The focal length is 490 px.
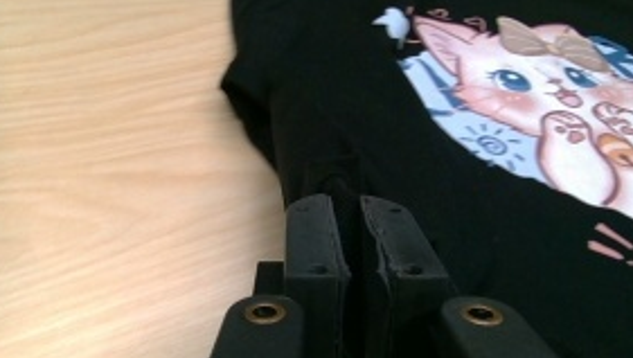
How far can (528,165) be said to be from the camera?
0.763 feet

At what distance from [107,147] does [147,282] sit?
66mm

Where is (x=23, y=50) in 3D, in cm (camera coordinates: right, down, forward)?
(-13.7, -6.0, 22.8)

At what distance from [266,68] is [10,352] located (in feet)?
0.49

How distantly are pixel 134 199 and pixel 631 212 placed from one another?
213 mm

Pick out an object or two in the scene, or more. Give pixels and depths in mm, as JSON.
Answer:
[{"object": "black cat-print T-shirt", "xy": [503, 169], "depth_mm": 227}]

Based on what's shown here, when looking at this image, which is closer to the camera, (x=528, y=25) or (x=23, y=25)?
(x=23, y=25)

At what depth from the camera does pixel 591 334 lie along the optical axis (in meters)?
0.17

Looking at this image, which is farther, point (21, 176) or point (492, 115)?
point (492, 115)

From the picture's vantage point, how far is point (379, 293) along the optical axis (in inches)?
3.26

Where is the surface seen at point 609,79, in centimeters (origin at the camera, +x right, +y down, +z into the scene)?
(17.8, -6.0, 30.7)

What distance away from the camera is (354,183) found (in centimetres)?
13.6

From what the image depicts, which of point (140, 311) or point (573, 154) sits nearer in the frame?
point (140, 311)

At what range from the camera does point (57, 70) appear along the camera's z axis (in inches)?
8.73

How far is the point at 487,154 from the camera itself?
0.765ft

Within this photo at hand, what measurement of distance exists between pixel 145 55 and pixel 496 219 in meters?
0.18

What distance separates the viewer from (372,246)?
0.09m

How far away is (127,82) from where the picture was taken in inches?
8.85
